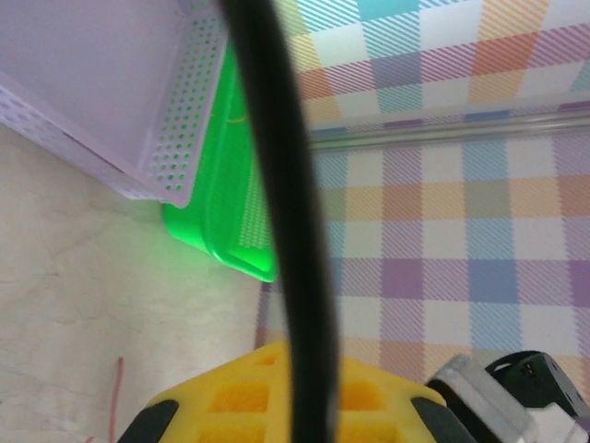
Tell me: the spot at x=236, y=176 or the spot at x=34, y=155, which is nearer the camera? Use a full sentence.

Depth-wise, of the spot at x=236, y=176 and the spot at x=34, y=155, the nearer is the spot at x=34, y=155.

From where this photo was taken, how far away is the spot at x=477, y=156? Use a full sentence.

The spot at x=477, y=156 appears at a camera distance of 80.5 cm.

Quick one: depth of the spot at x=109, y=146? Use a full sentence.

In this image, the depth of the spot at x=109, y=146 is roughly 41.5 cm.

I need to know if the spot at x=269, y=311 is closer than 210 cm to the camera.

yes

